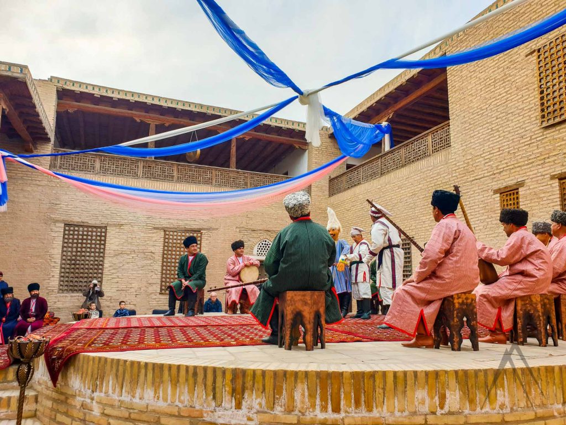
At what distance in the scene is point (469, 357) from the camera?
291cm

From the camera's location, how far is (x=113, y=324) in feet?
19.1

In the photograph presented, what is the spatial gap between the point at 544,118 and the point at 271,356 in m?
7.56

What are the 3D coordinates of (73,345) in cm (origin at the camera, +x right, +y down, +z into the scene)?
(-165, 104, 355)

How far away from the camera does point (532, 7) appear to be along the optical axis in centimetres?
854

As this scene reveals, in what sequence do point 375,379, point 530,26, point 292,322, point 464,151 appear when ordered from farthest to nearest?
1. point 464,151
2. point 530,26
3. point 292,322
4. point 375,379

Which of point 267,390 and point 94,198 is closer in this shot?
point 267,390

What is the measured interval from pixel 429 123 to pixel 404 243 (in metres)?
5.16

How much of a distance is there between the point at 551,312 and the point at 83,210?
39.7ft

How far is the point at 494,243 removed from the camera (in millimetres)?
8906

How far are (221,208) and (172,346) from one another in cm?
345

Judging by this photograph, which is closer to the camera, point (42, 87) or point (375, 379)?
point (375, 379)

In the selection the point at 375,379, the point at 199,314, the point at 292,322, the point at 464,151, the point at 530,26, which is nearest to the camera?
the point at 375,379

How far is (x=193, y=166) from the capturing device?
46.8 ft

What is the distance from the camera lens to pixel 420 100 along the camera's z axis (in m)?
13.1

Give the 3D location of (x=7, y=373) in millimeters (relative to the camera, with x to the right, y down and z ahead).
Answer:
(-2296, 1338, 3764)

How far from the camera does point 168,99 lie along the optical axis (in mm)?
14016

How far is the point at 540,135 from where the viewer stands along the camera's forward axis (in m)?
8.22

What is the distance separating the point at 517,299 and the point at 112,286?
11.3 meters

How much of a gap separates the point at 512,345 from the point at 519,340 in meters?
0.07

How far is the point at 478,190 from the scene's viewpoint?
9484 mm

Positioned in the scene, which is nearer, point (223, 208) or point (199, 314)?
point (223, 208)

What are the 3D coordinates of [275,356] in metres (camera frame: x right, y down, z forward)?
(-0.05, 0.96, 3.03)
